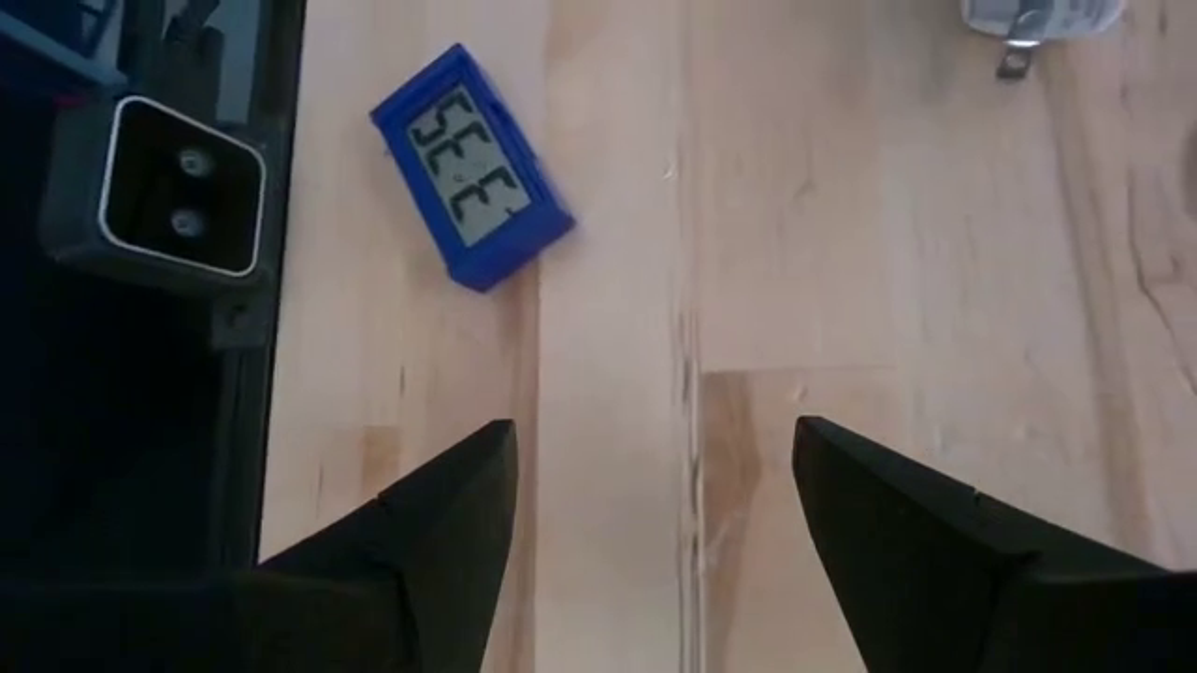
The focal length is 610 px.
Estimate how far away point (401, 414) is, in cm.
17.7
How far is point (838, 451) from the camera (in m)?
0.09
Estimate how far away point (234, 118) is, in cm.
19.8
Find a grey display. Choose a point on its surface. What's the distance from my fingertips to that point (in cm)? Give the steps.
Where the fingertips would meet: at (670, 440), depth: about 10.9 cm
Grey display: at (470, 165), depth: about 16.8 cm
Forward = object depth - fingertip depth = 16.8 - 10.9 = 5.9 cm
Right of the fingertips: about -5.0 cm
Down from the fingertips: about -6.6 cm
Straight-line distance = sqrt(forward^2 + right^2 + down^2) = sqrt(5.9^2 + (-5.0)^2 + (-6.6)^2) = 10.2 cm
